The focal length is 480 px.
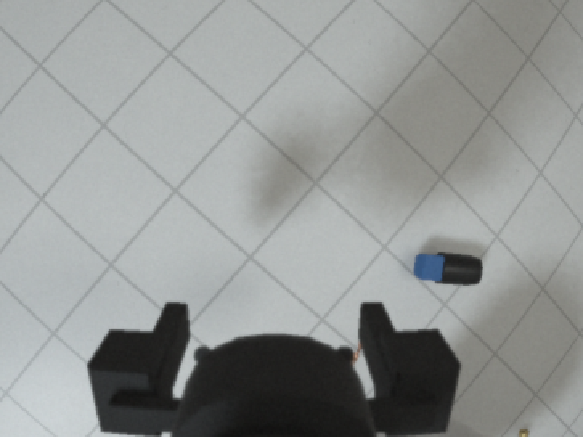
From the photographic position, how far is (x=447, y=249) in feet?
0.861

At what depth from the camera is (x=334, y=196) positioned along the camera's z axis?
0.251 meters

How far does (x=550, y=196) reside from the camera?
273 mm

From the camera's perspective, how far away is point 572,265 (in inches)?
10.95

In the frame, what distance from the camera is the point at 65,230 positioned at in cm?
23.0

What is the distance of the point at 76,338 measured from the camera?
23.2 centimetres

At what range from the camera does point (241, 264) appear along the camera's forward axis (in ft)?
0.803

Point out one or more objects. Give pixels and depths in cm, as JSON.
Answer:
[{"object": "plug", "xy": [448, 269], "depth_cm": 24.6}]
